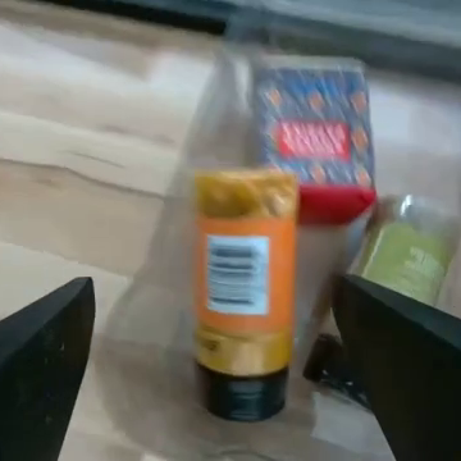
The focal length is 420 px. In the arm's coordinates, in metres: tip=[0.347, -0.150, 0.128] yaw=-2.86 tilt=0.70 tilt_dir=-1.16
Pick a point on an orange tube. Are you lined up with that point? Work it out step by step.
Orange tube: at (245, 288)
Spot straight below the gripper: (228, 329)
Offset right in the picture: about 0.008 m
Offset up in the picture: about 0.016 m
Picture right, in the arm's axes = (cos(yaw), sin(yaw)) = (cos(-2.86), sin(-2.86)) = (-0.961, -0.278)
Picture up, in the arm's axes = (-sin(yaw), cos(yaw)) = (0.278, -0.961)
Move = offset right * picture right + offset up * picture up = 0.008 * (-0.961, -0.278) + 0.016 * (0.278, -0.961) = (-0.003, -0.018) m
Goal = tip + move = (0.347, -0.150) + (-0.003, -0.018) = (0.344, -0.168) m
Length of the move = sqrt((-0.003)^2 + (-0.018)^2) = 0.018 m
Lined up (within 0.02 m)? 0.018 < 0.02, so yes
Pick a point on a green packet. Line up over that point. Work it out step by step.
Green packet: at (402, 256)
Spot straight below the gripper: (228, 329)
Offset right in the picture: about 0.086 m
Offset up in the picture: about 0.035 m
Picture right, in the arm's axes = (cos(yaw), sin(yaw)) = (cos(-2.86), sin(-2.86)) = (-0.961, -0.278)
Picture up, in the arm's axes = (-sin(yaw), cos(yaw)) = (0.278, -0.961)
Move = offset right * picture right + offset up * picture up = 0.086 * (-0.961, -0.278) + 0.035 * (0.278, -0.961) = (-0.073, -0.058) m
Goal = tip + move = (0.347, -0.150) + (-0.073, -0.058) = (0.274, -0.208) m
Length of the move = sqrt((-0.073)^2 + (-0.058)^2) = 0.093 m
Lined up already (within 0.02 m)? 0.093 >= 0.02, so no
